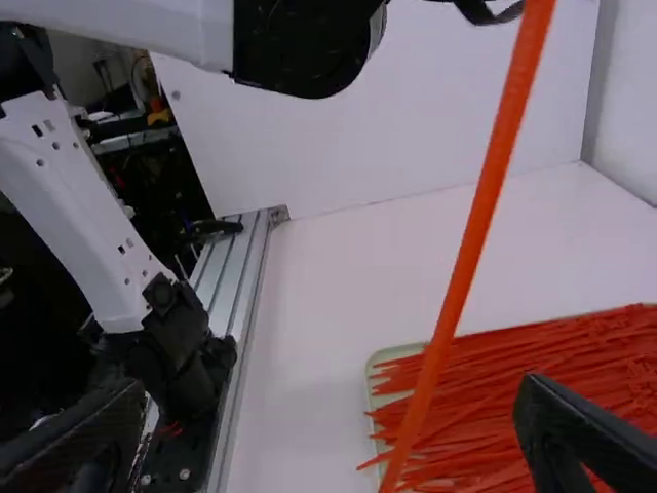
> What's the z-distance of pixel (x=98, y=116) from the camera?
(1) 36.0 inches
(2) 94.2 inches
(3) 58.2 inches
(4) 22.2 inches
3
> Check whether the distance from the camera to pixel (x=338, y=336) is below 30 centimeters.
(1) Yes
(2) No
2
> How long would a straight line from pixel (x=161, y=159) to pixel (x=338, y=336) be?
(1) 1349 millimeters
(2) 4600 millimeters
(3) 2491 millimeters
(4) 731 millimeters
1
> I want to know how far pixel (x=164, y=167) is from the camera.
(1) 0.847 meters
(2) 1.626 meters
2
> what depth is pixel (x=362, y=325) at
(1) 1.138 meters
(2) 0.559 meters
2
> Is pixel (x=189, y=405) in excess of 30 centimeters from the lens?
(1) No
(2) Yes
2
